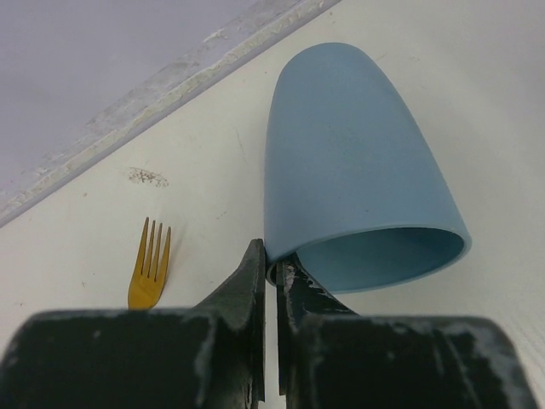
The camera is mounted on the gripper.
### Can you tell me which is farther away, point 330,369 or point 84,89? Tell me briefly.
Of the pair point 330,369 and point 84,89, the one farther out is point 84,89.

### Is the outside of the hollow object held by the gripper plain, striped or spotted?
Plain

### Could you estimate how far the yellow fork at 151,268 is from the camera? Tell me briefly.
The yellow fork at 151,268 appears at a camera distance of 20.5 cm.

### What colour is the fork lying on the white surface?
Golden yellow

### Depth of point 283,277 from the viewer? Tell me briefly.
Measured from the camera, point 283,277 is 10.0 cm away.

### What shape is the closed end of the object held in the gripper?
The closed end is rounded, like a dome.

